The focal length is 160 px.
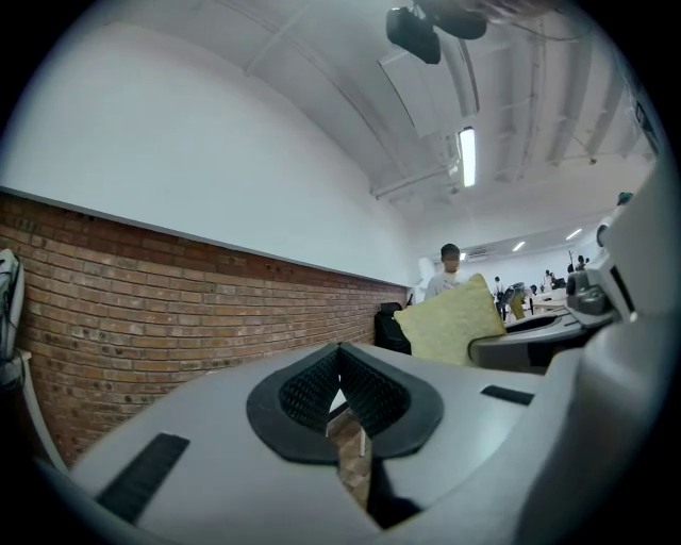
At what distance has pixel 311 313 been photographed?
4.011ft

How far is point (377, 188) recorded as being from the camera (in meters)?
2.338

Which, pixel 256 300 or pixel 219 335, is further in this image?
pixel 256 300

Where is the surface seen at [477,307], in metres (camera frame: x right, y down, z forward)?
(0.142, 0.039, 0.136)

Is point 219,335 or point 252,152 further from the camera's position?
point 252,152

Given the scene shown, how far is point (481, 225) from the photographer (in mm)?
2723

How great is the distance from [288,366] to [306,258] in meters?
1.053

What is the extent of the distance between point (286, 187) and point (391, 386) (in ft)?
4.030

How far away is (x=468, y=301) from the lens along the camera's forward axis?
0.144 m

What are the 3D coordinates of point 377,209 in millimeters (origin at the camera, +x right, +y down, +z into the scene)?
(562, -944, 2356)

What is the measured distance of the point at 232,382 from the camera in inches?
2.32

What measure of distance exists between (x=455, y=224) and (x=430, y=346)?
3966 millimetres

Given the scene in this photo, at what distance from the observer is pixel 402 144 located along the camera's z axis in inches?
72.36

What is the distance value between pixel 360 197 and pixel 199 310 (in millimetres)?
1988

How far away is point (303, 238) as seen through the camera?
3.619 feet

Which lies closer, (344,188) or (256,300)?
(256,300)

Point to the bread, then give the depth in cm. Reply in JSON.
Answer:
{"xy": [455, 319], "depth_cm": 14.5}

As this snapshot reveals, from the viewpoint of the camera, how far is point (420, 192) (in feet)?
8.892
